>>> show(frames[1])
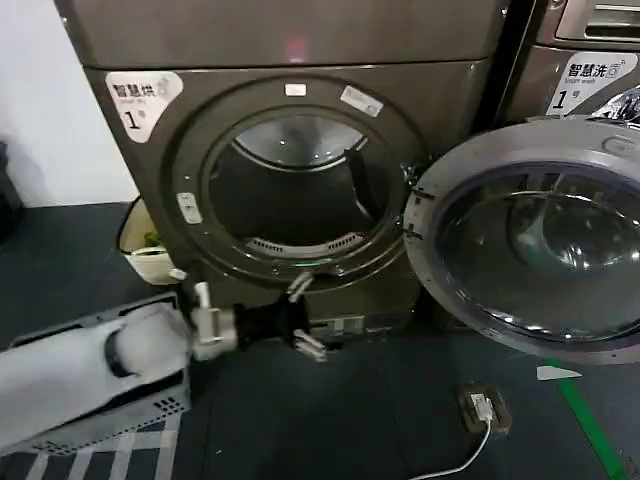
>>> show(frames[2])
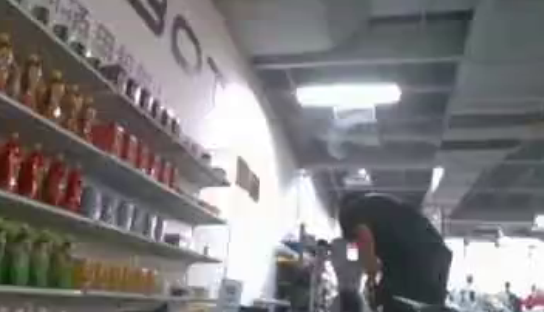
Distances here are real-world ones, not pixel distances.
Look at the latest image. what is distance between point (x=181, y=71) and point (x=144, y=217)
1.08m
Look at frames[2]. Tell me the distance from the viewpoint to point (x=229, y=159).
3.74m
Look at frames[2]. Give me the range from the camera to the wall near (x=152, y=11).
2.78m
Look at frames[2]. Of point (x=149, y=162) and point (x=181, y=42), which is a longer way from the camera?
Point (x=181, y=42)
